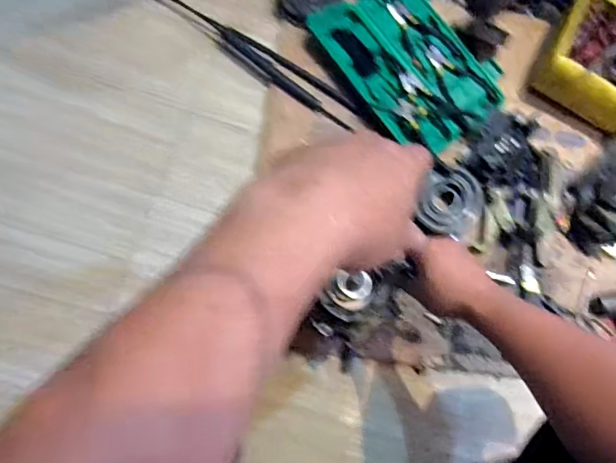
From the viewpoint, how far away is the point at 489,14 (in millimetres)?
833

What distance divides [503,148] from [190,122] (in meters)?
0.494

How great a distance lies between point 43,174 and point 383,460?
2.198 feet

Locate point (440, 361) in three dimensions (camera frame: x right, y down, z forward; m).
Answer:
(0.201, 0.197, 0.706)

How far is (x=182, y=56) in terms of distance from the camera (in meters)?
0.836

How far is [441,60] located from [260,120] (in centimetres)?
31.7

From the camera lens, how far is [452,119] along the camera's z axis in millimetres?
773

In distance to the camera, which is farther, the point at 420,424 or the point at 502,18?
the point at 502,18

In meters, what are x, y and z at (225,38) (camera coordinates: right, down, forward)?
(-0.125, -0.307, 0.835)

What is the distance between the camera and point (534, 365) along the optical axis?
392mm

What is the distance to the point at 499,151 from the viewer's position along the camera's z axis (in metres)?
0.708

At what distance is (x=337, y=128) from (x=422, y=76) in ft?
0.549

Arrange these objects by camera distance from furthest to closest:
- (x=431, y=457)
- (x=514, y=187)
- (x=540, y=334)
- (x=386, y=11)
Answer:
(x=386, y=11), (x=514, y=187), (x=431, y=457), (x=540, y=334)

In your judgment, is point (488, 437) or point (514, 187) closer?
point (488, 437)

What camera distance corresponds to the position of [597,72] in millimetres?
717

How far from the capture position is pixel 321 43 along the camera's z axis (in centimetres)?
81.3

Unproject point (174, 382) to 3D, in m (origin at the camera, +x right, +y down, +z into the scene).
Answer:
(-0.048, 0.056, 0.185)

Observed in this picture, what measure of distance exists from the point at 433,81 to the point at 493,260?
0.310 m

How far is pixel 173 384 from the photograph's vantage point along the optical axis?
0.607 ft

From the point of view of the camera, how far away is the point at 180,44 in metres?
0.836

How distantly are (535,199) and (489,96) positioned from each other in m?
0.203

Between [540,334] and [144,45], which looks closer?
[540,334]

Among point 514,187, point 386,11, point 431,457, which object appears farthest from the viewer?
point 386,11
